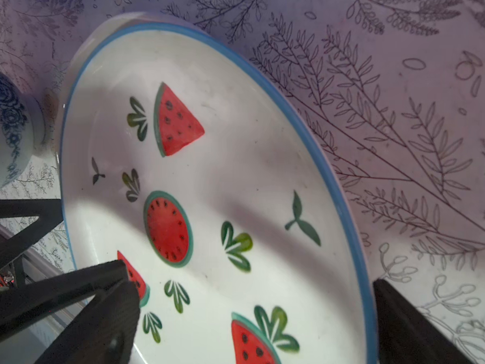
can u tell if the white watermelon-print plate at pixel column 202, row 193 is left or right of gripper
left
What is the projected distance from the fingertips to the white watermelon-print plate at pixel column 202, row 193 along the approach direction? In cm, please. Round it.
5
